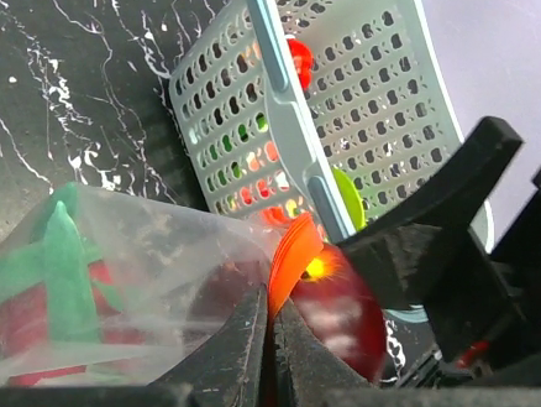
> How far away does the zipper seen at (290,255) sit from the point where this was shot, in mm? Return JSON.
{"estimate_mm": 150}
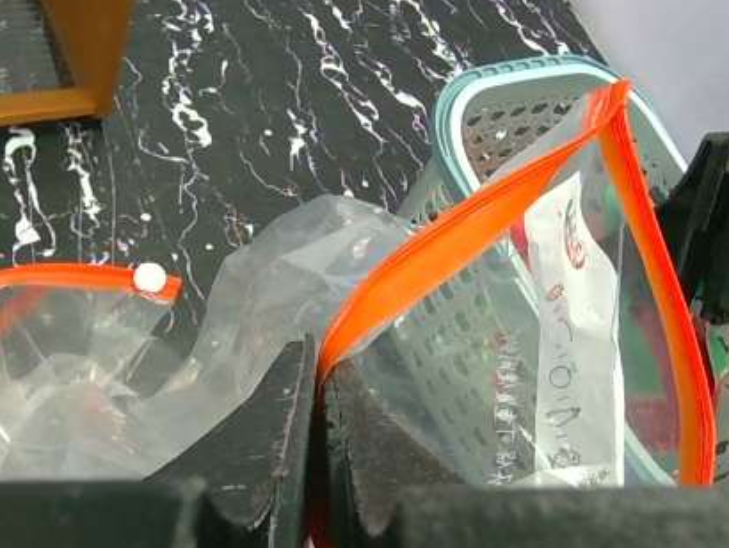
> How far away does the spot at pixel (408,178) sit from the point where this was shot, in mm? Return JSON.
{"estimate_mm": 610}
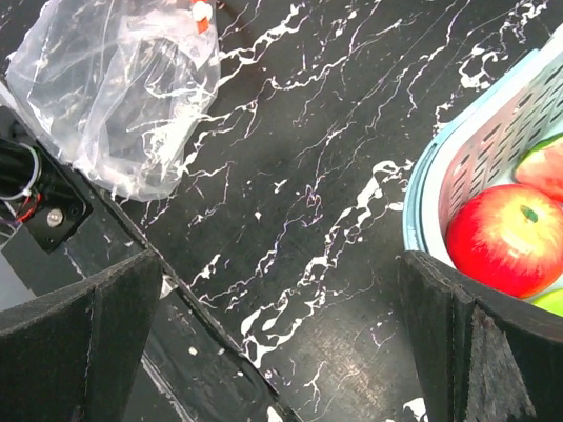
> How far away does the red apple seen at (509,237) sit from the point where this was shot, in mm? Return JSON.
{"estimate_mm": 251}
